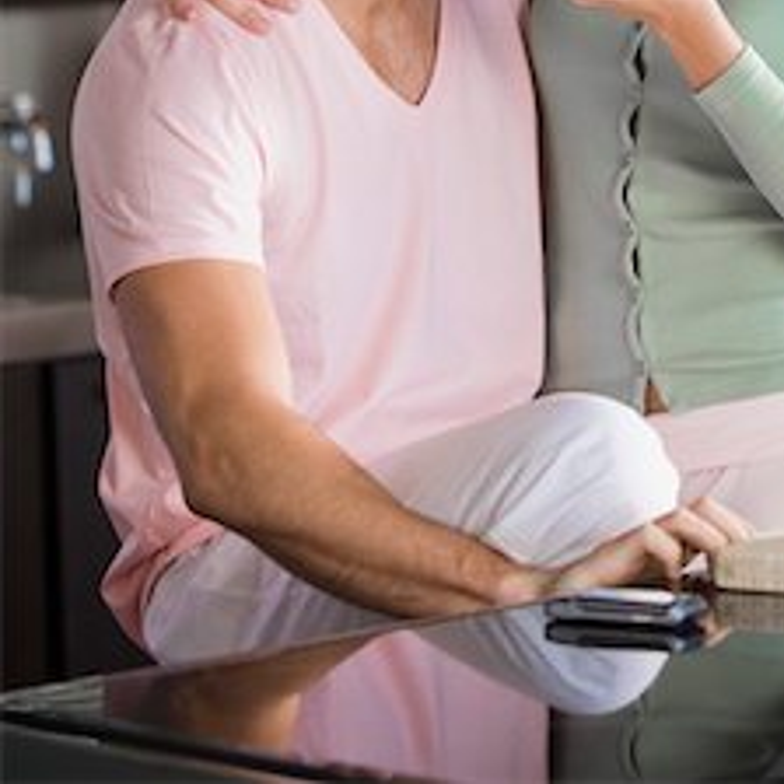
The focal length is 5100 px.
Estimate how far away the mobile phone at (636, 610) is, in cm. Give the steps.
Edges: (547, 605), (707, 609)
Physical size across the line of sight ≈ 9.8 cm
Size in the image = √((707 - 547)² + (609 - 605)²) = 160 px
Distance = focal length · physical size / size in the image = 5100 · 9.8 / 160 = 312.4 cm
